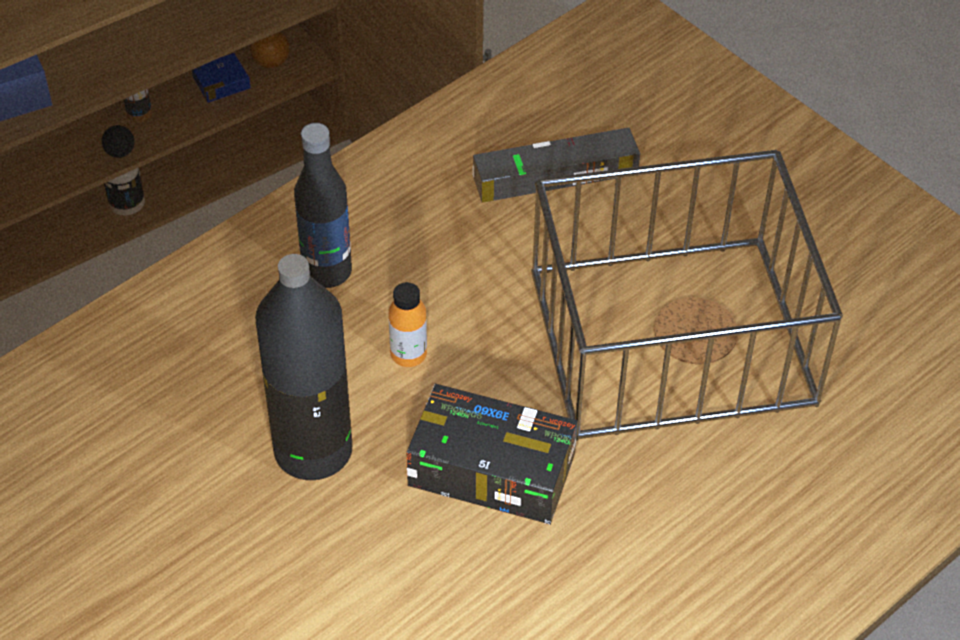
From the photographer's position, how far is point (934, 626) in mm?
2867

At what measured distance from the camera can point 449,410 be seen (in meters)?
2.01

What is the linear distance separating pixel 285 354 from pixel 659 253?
0.56 m

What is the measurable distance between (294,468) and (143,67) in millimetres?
1312

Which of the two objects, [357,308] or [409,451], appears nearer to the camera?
[409,451]

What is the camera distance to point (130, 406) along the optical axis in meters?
2.09

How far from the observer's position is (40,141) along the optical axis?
3.25 metres

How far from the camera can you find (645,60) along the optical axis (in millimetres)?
2451

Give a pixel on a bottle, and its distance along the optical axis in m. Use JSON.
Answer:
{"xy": [407, 326], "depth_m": 2.071}

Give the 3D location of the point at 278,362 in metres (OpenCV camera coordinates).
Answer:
(-0.203, 0.043, 1.873)

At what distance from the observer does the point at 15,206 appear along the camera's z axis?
3.16 m

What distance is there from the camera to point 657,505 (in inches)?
79.30

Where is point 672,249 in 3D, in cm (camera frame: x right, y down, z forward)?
(23.1, -8.5, 222.9)

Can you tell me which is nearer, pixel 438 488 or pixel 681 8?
pixel 438 488

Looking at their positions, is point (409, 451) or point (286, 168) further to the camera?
point (286, 168)

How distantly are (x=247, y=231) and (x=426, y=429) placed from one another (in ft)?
1.35

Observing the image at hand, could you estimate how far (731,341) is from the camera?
2151 millimetres

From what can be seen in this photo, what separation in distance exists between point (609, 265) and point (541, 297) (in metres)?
0.11
